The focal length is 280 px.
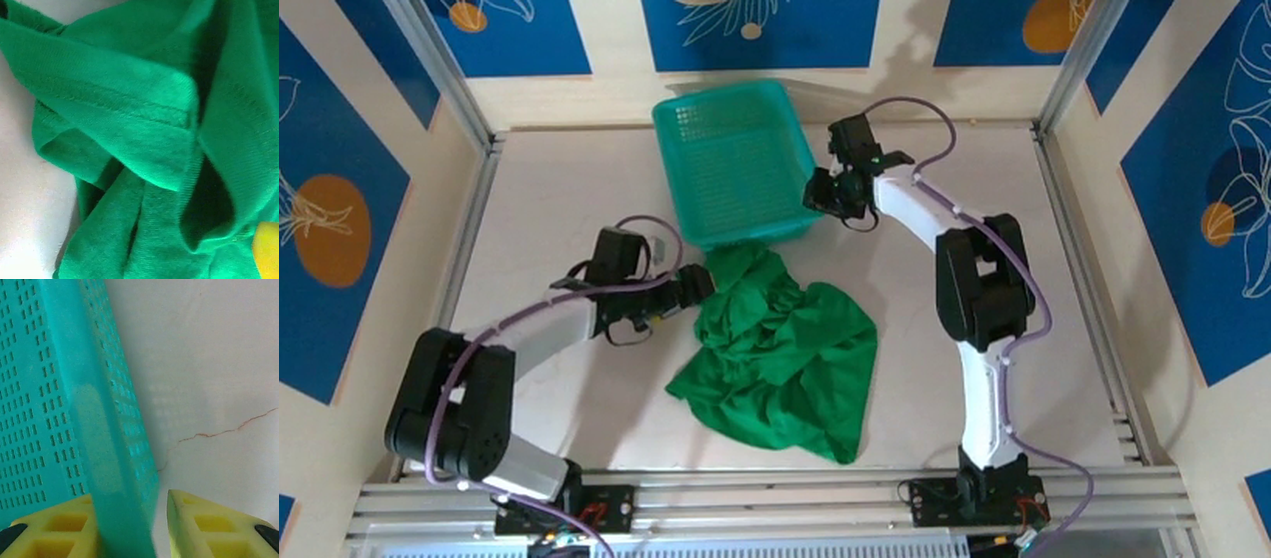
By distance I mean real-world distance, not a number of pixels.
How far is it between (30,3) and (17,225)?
4.09 inches

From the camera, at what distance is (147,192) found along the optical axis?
4.78 inches

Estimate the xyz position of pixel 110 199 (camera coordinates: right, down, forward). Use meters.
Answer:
(-0.014, 0.028, 0.128)

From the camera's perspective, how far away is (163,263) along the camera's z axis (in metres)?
0.116

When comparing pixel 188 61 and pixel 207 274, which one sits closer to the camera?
pixel 188 61

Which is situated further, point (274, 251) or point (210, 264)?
point (210, 264)

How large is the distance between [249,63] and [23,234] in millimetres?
122

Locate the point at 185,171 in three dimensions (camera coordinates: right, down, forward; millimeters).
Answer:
(17, 12, 106)

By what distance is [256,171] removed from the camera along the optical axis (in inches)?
3.66

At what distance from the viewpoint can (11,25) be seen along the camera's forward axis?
99mm

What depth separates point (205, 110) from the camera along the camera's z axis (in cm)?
10.1

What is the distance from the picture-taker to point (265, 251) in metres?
0.092

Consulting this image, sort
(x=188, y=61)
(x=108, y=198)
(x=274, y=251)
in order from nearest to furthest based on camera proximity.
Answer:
1. (x=274, y=251)
2. (x=188, y=61)
3. (x=108, y=198)

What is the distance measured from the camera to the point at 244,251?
0.135 metres

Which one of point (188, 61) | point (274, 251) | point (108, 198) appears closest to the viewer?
point (274, 251)

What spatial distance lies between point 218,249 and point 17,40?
0.126 metres

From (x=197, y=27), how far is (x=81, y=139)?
2.72 inches

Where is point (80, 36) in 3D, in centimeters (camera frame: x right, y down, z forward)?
(-2.6, -4.5, 11.8)

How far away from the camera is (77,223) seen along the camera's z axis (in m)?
0.148

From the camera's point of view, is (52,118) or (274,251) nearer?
(274,251)

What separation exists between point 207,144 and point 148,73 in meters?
0.032

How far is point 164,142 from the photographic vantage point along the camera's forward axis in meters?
0.103

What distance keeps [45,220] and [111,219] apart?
0.121 ft
